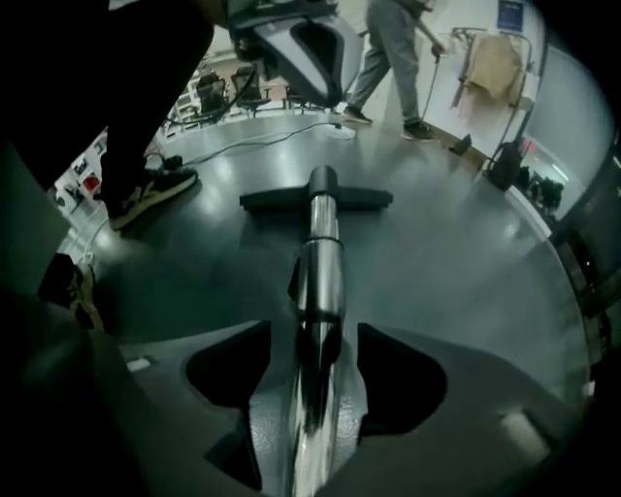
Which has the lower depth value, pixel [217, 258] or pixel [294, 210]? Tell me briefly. Pixel [217, 258].
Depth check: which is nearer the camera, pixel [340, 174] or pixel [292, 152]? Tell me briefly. Should be pixel [340, 174].
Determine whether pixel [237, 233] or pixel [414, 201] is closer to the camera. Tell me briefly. The closer one is pixel [237, 233].
